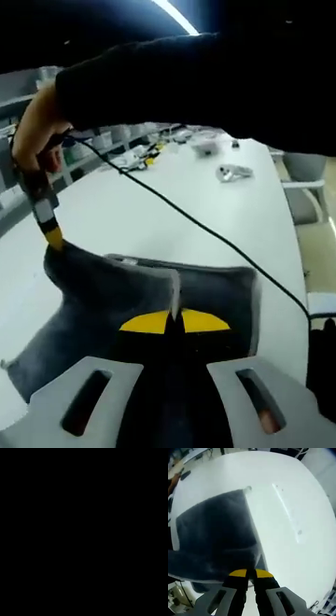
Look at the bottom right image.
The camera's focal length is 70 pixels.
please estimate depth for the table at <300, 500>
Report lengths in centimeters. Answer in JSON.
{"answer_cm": 28.5}
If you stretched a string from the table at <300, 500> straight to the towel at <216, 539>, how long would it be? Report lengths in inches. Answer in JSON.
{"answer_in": 15.7}
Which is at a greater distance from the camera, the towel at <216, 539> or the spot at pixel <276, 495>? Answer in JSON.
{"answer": "spot at pixel <276, 495>"}
